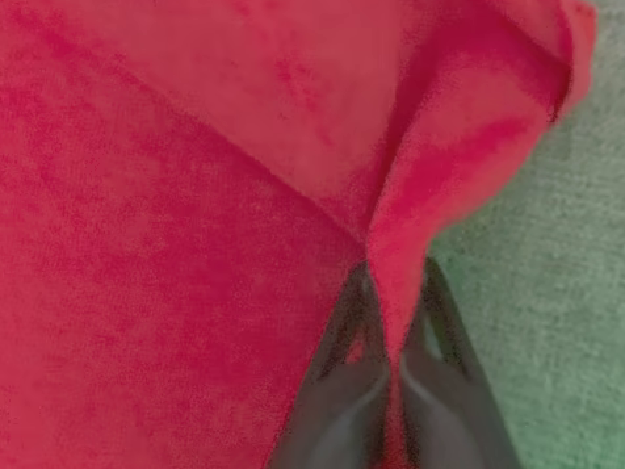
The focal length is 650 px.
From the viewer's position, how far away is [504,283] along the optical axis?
0.108 meters

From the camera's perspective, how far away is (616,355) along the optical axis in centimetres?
10.6

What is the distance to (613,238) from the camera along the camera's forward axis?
10.5 centimetres

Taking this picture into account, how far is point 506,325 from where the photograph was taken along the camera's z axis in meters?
0.109

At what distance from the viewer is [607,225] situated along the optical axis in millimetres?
105

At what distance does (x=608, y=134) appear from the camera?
4.06 inches

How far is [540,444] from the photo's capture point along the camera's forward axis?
110mm

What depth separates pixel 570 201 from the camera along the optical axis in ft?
0.345

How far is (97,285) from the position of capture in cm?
10.6

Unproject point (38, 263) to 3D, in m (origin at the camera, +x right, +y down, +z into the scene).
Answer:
(-0.043, 0.004, 0.109)
